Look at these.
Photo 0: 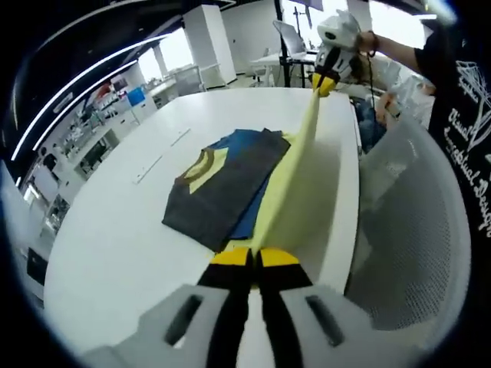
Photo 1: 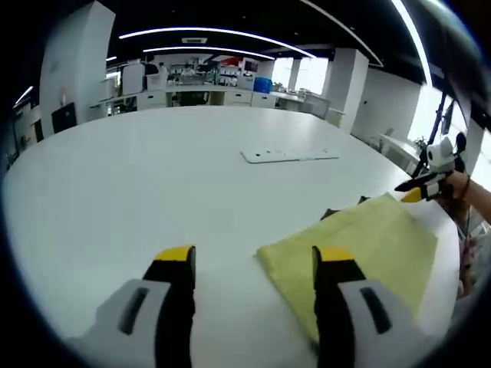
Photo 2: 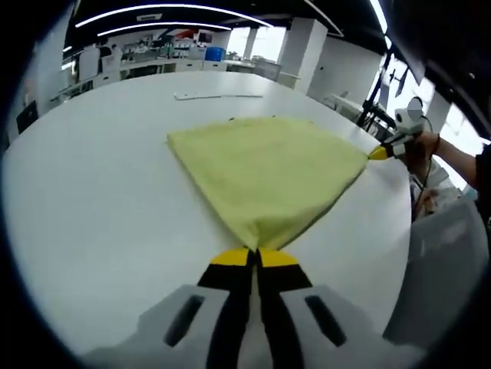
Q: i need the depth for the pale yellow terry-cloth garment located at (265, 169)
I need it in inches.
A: about 8.2 in
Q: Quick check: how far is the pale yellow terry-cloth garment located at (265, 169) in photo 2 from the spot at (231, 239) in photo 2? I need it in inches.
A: about 4.2 in
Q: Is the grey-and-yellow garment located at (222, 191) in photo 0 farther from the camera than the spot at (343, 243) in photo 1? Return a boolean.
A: true
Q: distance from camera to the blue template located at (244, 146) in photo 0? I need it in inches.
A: about 16.5 in
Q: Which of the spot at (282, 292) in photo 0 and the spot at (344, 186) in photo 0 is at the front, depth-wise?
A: the spot at (282, 292) in photo 0
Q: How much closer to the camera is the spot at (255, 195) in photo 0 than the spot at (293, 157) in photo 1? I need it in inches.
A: 2.4 in
